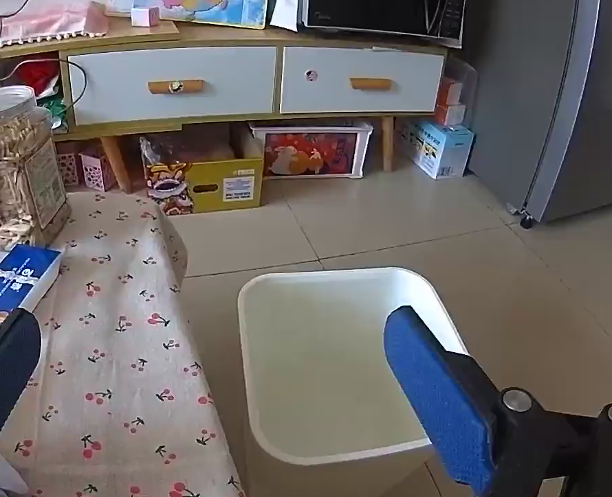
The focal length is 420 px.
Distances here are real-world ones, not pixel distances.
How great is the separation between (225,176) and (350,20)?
470 millimetres

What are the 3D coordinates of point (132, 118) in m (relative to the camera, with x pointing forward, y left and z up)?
(0.871, 0.389, 0.294)

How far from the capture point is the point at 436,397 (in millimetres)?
90

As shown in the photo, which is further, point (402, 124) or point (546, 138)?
point (402, 124)

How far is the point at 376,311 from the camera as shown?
20.81 inches

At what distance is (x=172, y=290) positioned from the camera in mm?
370

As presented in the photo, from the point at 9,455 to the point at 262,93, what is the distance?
0.91 meters

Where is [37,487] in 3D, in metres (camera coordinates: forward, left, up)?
(0.197, 0.155, -0.160)

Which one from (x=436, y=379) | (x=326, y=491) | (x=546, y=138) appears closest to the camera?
(x=436, y=379)

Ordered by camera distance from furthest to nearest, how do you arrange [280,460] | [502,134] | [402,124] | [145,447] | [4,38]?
[402,124]
[502,134]
[4,38]
[280,460]
[145,447]

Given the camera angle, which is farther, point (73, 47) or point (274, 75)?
point (274, 75)

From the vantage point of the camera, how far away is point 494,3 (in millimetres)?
1004

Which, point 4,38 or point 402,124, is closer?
point 4,38

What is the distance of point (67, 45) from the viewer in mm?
713

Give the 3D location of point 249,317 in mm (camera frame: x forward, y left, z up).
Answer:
(454, 59, -75)

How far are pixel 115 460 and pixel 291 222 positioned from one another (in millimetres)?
822

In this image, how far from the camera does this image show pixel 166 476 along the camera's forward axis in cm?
23.3

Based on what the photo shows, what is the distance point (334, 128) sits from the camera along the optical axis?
112.0 centimetres

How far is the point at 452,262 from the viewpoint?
3.202 feet

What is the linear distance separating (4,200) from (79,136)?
0.60 metres

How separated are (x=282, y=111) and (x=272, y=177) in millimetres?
214

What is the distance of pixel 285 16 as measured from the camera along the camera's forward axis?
0.89 meters

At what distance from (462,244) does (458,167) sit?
1.232 ft
